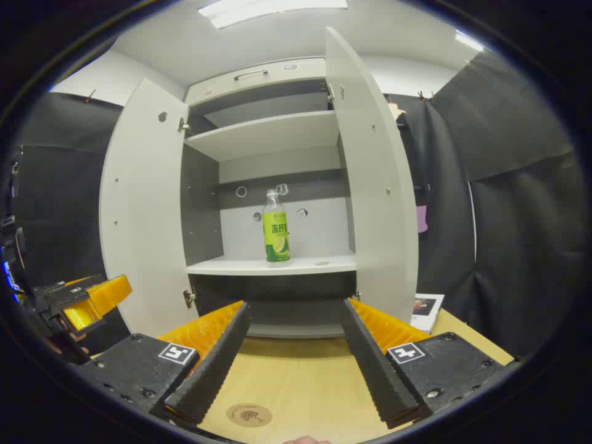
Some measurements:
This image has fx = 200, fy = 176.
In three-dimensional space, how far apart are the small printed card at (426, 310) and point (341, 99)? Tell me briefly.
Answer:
Just about 68.0 centimeters.
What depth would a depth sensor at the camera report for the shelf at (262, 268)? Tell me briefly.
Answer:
47.9 centimeters.
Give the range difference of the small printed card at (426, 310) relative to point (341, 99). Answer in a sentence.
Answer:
It's 10.3 centimeters deeper.
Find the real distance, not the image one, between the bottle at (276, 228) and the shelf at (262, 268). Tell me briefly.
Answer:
Around 12.6 centimeters, point to point.
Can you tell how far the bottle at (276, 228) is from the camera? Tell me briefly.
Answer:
Somewhere near 52.3 centimeters.
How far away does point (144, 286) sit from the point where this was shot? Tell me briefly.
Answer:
Depth: 32.6 centimeters.
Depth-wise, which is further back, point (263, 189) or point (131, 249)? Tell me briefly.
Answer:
Point (263, 189), I'd say.
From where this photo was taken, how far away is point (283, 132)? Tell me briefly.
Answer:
Somewhere near 55.5 centimeters.
